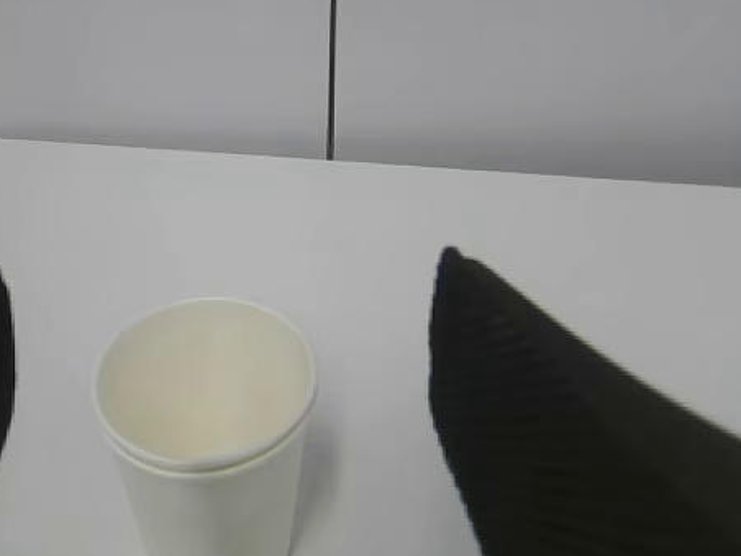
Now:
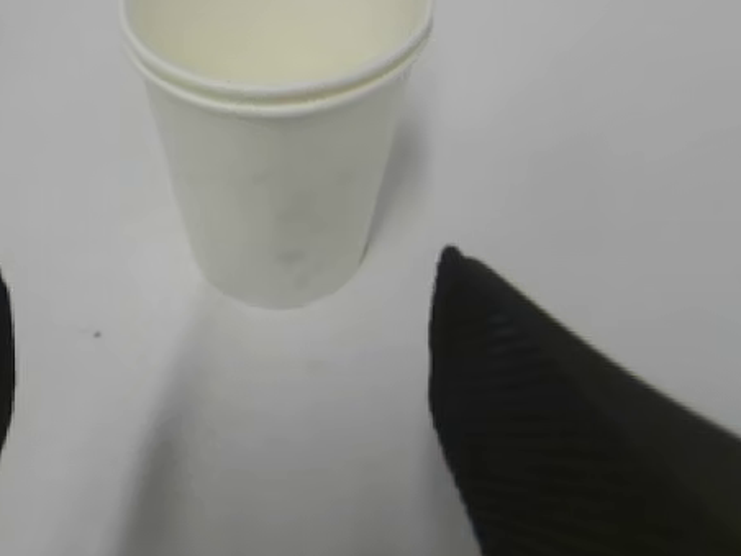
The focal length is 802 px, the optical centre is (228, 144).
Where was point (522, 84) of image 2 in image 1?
[411, 388]
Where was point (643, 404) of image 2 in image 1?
on the gripper
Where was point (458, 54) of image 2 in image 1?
[361, 361]
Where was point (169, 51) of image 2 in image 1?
[129, 415]
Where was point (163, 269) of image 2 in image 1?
out of view
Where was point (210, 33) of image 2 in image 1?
[159, 390]
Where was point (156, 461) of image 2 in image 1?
out of view
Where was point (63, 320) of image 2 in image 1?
out of view
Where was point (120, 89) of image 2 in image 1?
[88, 405]
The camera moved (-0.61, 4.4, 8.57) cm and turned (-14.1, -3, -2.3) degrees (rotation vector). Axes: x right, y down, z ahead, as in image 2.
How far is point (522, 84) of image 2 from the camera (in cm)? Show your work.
Same point in image 1: (411, 388)
Lens distortion: small
Corrected for the turn = (411, 388) rotated by (14.1, 3, 2.3) degrees = (441, 193)
Shift in y = 193 - 84 = 109 px
Pixels from centre = 193 - 144 = 49 px
Depth = (focal length * move down - pixels from centre * move ahead) / shift = (802 * 4.4 - 49 * 8.57) / 109 = (3528.8 - 419.93) / 109 = 3108.87 / 109 = 28.5 cm
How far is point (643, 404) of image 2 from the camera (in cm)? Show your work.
Same point in image 1: it moves with the camera, so can't triangulate
Depth by eye ~ 7.8 cm
